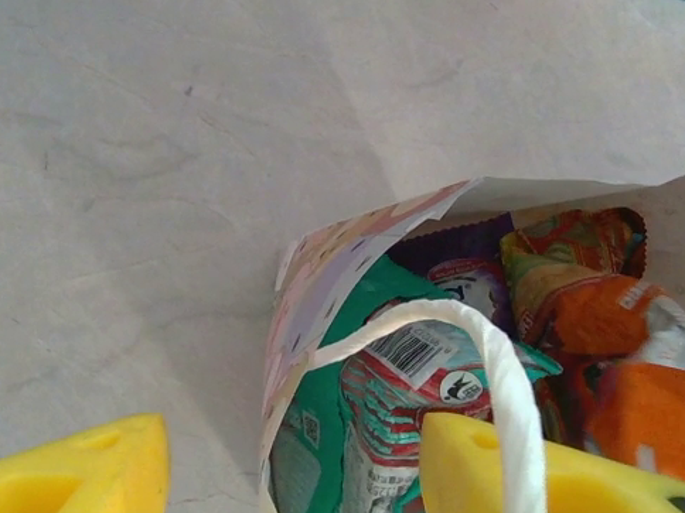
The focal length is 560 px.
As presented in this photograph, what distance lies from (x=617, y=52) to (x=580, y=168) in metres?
0.13

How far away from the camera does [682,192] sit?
0.23m

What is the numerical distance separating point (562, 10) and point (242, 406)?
0.45 meters

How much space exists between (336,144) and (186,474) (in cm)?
26.0

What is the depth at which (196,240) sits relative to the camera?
1.270 ft

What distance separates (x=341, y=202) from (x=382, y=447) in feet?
0.92

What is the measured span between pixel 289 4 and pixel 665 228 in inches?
12.81

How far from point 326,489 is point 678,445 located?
0.10 m

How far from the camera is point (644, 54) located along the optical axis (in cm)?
54.8

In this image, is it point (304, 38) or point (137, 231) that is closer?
point (137, 231)

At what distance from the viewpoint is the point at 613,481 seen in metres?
0.07

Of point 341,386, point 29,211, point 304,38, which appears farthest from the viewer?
point 304,38

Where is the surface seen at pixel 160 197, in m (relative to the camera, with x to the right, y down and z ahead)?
(-0.129, -0.042, 0.383)

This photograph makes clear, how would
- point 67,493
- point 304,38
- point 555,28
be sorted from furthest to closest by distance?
point 555,28, point 304,38, point 67,493

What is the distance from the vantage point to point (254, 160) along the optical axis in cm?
41.0

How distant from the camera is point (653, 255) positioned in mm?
254

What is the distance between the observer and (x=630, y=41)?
0.55 m

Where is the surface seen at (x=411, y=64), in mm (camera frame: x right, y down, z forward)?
(57, -161, 466)

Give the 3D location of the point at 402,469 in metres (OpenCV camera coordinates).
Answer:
(0.017, 0.062, 0.165)

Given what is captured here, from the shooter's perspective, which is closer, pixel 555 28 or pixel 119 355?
pixel 119 355

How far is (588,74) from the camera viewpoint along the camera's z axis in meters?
0.52

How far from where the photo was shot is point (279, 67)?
1.404ft

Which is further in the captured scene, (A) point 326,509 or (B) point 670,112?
(B) point 670,112
